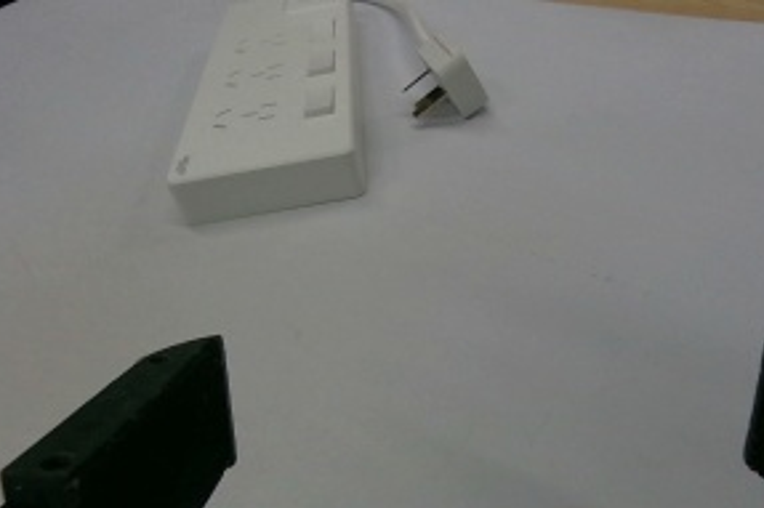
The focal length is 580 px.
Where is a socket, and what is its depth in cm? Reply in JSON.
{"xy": [270, 144], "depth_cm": 26.4}
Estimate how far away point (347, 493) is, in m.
0.173
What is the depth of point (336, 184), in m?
0.264
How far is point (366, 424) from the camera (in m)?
0.188
